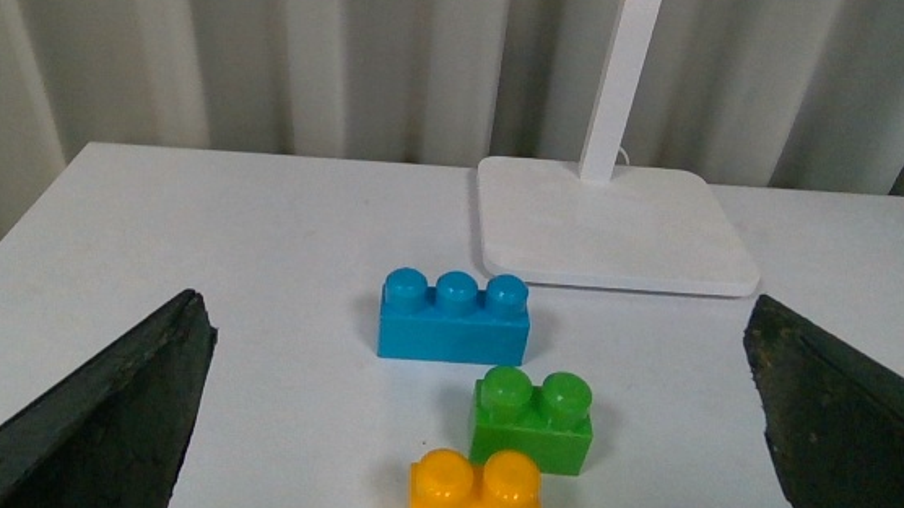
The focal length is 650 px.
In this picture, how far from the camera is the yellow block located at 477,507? 30 cm
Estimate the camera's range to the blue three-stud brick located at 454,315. 41 cm
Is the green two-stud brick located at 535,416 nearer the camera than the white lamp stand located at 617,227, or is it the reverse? the green two-stud brick
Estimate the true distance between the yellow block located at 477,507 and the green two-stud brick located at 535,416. 6 cm
